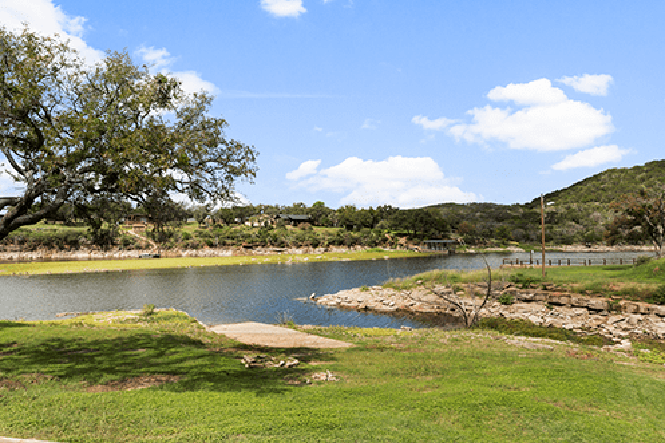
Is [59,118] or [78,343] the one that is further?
[78,343]

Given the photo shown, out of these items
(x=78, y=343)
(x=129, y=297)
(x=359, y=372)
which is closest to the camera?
(x=359, y=372)

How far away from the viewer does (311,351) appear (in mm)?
16008

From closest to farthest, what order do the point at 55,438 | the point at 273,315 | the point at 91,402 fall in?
the point at 55,438, the point at 91,402, the point at 273,315

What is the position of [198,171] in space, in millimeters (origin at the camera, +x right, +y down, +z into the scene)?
(-3497, -1290, 11693)

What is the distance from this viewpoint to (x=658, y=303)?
2943 cm

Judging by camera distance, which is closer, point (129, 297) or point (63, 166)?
point (63, 166)

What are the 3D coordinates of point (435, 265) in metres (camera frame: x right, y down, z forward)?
(18.53, 7.97, 79.65)

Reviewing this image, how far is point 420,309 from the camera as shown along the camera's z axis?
126ft

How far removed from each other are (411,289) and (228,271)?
44.2 metres

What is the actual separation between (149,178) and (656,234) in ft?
170

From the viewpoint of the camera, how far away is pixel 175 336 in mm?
17646

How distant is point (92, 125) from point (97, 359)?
22.6ft

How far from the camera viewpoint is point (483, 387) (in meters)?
9.80

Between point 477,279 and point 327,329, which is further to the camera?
point 477,279

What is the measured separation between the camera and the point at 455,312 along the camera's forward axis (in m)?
35.6

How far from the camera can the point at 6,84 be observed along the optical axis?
10175 millimetres

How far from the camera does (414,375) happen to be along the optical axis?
38.4ft

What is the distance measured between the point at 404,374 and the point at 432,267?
2621 inches

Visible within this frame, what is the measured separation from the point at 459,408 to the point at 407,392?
166 centimetres

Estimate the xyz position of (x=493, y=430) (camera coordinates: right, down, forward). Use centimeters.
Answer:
(263, 342, 728)

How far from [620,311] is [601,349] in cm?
1457

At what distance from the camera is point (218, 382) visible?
34.3 feet
